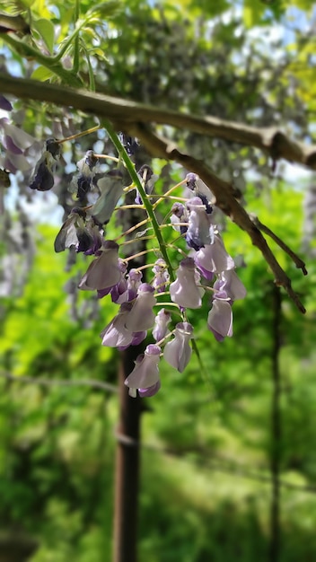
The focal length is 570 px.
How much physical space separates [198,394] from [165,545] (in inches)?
19.5

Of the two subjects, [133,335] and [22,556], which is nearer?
[133,335]

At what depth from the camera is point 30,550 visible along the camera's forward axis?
2258 millimetres

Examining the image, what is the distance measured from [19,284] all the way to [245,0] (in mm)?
845

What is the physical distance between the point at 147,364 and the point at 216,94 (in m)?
0.99

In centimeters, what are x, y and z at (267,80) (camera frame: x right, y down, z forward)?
(25, -47, 132)

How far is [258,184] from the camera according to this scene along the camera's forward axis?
1.13m

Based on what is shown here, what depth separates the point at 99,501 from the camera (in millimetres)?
2053

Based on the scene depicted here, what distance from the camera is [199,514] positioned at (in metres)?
1.92

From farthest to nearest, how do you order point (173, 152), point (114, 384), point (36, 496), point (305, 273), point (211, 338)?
point (36, 496), point (114, 384), point (211, 338), point (305, 273), point (173, 152)

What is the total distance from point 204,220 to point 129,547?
96cm

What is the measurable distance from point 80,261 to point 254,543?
1318mm

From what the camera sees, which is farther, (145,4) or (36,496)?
(36,496)

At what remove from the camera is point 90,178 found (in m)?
0.36

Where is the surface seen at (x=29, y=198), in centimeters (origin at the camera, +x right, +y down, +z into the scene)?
(-19, -12, 84)

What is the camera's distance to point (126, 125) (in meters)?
0.23

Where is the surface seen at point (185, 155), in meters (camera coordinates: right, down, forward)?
(0.01, -0.06, 0.26)

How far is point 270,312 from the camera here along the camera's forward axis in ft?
3.43

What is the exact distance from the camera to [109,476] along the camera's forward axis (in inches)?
80.6

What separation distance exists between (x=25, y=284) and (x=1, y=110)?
1.14 m

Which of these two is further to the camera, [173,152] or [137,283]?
[137,283]

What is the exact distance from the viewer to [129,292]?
0.34m

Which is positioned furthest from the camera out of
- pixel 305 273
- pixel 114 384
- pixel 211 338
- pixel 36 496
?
pixel 36 496
